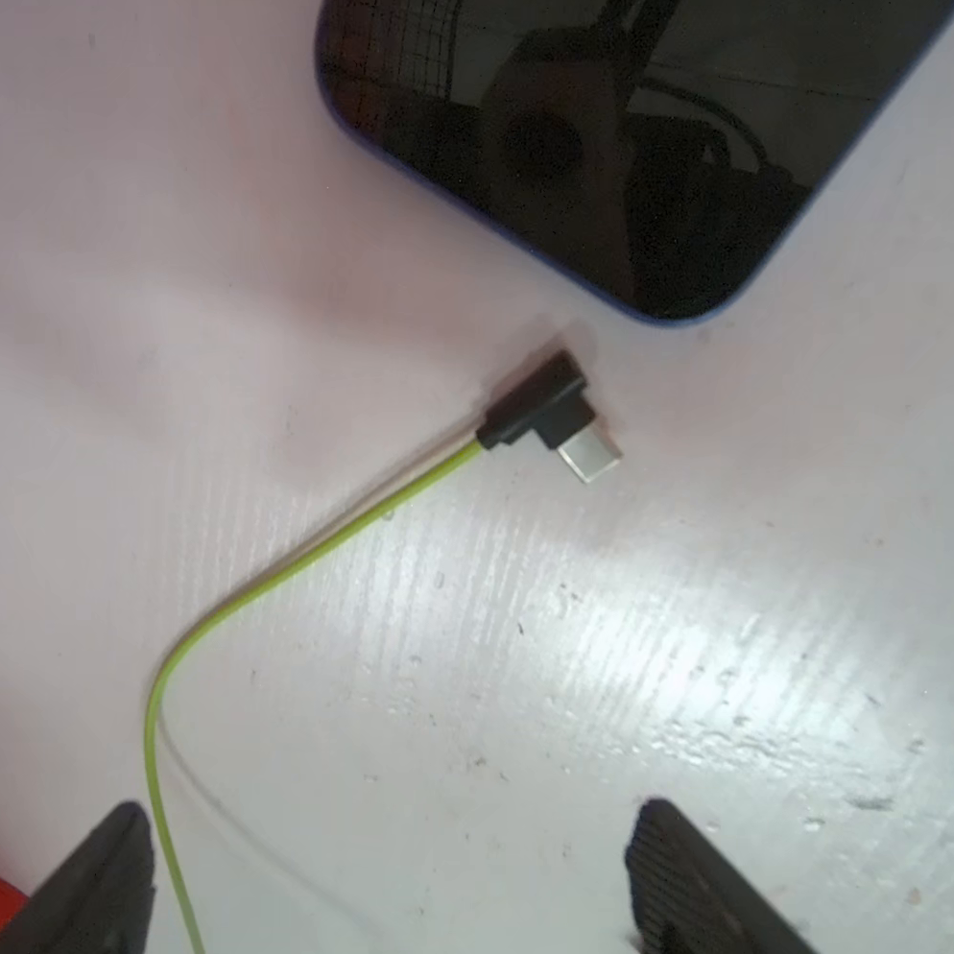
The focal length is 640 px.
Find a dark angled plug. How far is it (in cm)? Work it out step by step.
Position in the image: (546, 403)
Edge pixels: (515, 387), (590, 481)
Size in pixels = √((590 - 515)² + (481 - 387)²) = 120 px
Physical size ≈ 2.1 cm
Depth = focal length × physical size / size in pixels = 640 × 2.1 / 120 = 11.2 cm
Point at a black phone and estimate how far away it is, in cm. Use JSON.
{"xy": [623, 79], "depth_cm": 8.4}
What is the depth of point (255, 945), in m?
0.190
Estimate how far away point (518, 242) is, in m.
0.096
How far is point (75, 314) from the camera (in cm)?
12.2
